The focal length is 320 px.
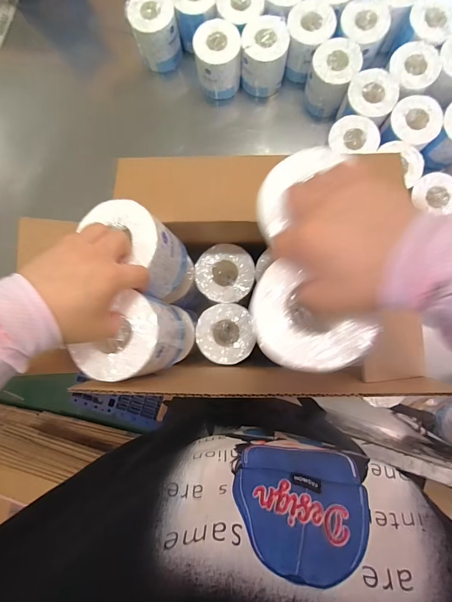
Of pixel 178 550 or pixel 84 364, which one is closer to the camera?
pixel 178 550

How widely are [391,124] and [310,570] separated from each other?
2.406 feet

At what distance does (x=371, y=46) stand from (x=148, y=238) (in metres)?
0.670

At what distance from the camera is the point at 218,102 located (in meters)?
0.789

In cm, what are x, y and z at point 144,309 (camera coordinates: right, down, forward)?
(-8.4, 0.9, 32.6)

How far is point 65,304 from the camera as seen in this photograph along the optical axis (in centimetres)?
25.9

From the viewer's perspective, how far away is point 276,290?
26.4 cm

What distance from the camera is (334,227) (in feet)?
0.708

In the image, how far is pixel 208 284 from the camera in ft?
1.708

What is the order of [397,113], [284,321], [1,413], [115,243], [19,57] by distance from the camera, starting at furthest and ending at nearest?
[1,413] → [19,57] → [397,113] → [115,243] → [284,321]

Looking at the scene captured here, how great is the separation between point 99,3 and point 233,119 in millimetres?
521

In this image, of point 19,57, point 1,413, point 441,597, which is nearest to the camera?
point 441,597

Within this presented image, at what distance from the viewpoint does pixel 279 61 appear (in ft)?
2.232

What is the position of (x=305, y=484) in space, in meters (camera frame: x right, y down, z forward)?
(0.053, 0.123, 0.211)

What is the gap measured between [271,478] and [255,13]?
0.843m

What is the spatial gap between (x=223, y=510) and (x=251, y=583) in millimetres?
37

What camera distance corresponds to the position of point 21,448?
934mm

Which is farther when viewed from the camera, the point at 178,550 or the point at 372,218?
the point at 372,218

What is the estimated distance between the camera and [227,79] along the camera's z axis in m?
0.700

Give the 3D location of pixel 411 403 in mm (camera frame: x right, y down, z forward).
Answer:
(421, 231, 718)

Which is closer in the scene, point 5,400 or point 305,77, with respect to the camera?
point 305,77

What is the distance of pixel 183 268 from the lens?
42.9 centimetres

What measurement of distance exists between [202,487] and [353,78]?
760mm
